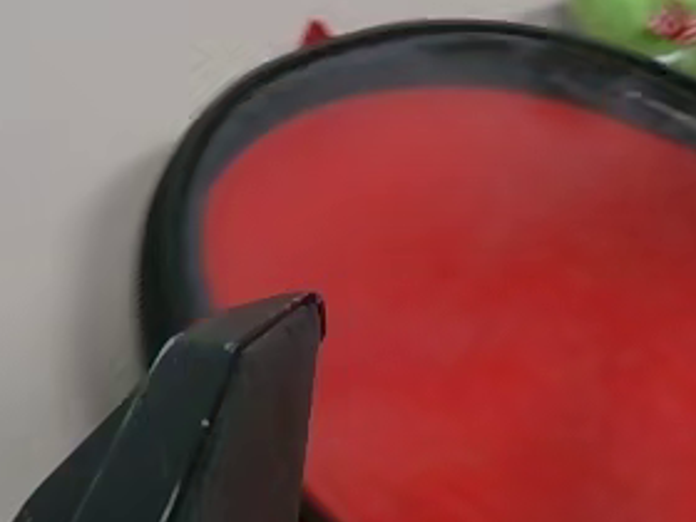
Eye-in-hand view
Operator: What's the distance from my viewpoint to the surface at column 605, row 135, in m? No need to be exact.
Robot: 0.26 m
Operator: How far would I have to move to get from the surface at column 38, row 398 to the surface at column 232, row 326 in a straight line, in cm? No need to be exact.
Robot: 10 cm
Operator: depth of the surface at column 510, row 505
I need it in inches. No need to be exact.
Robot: 7 in
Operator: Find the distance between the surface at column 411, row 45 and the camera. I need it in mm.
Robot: 250 mm
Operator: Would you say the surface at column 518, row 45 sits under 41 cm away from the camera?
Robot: yes
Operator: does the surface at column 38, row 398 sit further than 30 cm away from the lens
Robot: no
